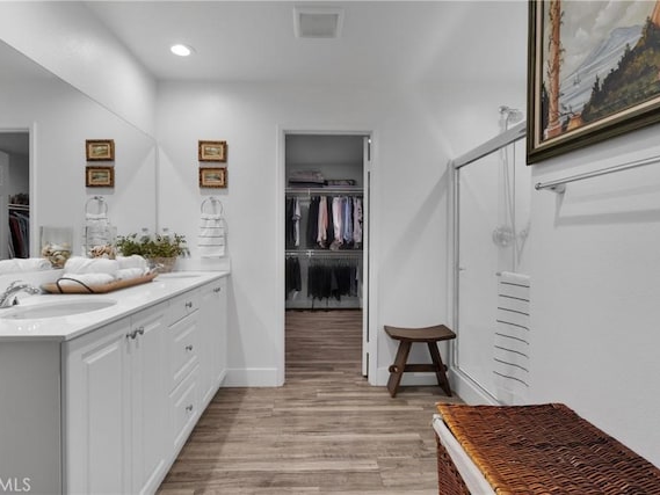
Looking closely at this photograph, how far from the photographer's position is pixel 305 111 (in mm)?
2905

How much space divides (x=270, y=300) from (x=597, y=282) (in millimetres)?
2279

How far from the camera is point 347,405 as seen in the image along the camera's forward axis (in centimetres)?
254

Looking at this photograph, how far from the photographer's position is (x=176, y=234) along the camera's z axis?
2.88 metres

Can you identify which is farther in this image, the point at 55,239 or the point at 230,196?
the point at 230,196

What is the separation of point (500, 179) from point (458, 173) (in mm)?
574

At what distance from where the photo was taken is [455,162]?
284 cm

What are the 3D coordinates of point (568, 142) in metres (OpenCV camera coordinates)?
(0.76, -0.33, 1.13)

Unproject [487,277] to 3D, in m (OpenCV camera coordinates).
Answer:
(1.05, 0.20, 2.37)

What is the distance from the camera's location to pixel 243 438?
2100 millimetres

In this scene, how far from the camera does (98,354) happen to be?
3.63ft

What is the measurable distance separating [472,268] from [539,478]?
1.94 m

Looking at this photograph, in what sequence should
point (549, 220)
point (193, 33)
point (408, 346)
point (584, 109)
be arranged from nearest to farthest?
1. point (584, 109)
2. point (549, 220)
3. point (193, 33)
4. point (408, 346)

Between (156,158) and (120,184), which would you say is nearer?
(120,184)

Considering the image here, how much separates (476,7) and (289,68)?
130cm

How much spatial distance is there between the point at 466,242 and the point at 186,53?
2.41 meters

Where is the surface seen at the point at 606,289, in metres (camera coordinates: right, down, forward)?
(0.80, 0.12, 1.03)

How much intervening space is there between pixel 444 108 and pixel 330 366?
2470 mm

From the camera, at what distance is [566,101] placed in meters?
1.15

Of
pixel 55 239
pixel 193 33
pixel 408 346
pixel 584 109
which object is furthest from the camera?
pixel 408 346

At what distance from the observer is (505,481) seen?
75 cm

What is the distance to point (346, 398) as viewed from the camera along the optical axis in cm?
266

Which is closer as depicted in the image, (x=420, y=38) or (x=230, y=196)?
(x=420, y=38)
